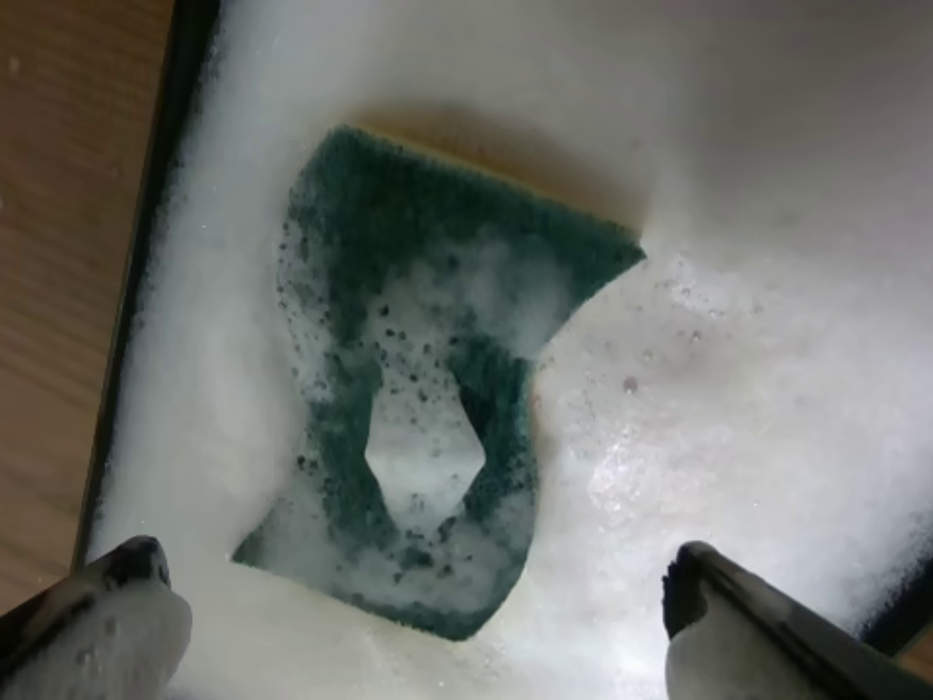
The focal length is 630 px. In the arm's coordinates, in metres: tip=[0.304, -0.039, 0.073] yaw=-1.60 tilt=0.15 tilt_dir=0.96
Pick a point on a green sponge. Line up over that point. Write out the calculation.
Green sponge: pixel (354, 292)
Going straight down, the gripper lands at: (441, 418)
Error right in the picture ≈ -0.019 m
Error up in the picture ≈ 0.028 m
Picture right, in the arm's axes = (cos(yaw), sin(yaw)) = (cos(-1.60), sin(-1.60)) = (-0.029, -1.000)
Picture up, in the arm's axes = (-sin(yaw), cos(yaw)) = (1.000, -0.029)
Move = error right · picture right + error up · picture up = -0.019 · (-0.029, -1.000) + 0.028 · (1.000, -0.029) = (0.029, 0.018) m
Goal = tip + move = (0.304, -0.039) + (0.029, 0.018) = (0.333, -0.021) m
Length of the move = √(0.029² + 0.018²) = 0.034 m
Already lined up (within 0.02 m)? 0.034 ≥ 0.02, so no
